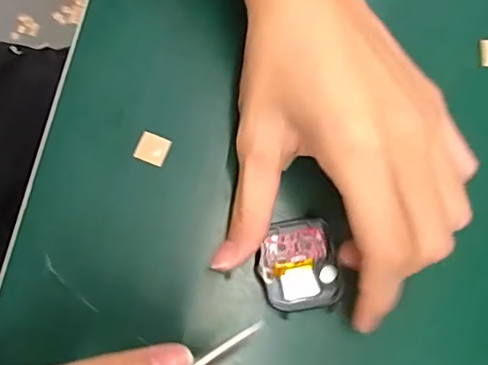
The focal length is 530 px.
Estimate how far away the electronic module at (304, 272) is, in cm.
26.1
